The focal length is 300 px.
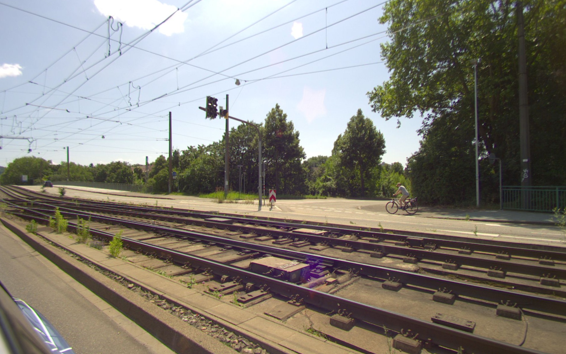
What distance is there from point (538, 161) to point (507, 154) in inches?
67.1

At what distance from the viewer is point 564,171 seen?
53.8 ft

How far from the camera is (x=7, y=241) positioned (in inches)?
298

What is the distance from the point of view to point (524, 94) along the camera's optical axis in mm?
16937

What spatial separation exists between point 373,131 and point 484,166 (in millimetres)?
21549

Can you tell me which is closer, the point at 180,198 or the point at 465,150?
the point at 465,150

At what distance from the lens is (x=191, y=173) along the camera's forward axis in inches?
1590

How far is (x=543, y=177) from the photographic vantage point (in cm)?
1712

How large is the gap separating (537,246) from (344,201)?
26.8 meters

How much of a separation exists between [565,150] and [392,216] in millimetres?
10684

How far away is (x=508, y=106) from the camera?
21036 mm

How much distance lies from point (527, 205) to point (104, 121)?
25.8 meters

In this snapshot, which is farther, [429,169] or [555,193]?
[429,169]

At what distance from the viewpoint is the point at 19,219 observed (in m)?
12.4

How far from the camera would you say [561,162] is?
1672 centimetres

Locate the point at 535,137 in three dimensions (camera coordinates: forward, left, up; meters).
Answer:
(17.15, -14.33, 2.16)

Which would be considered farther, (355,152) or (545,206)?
(355,152)

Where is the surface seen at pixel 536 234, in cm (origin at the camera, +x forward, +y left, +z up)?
(925, -774, -171)

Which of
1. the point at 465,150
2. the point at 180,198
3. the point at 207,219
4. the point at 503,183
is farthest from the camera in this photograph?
the point at 180,198

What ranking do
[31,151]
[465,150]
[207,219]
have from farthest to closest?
[31,151] → [465,150] → [207,219]

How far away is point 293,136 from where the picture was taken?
3852 cm

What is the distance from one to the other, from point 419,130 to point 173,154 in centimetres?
3544

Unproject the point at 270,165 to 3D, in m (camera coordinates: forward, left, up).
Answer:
(40.31, 1.68, 1.54)
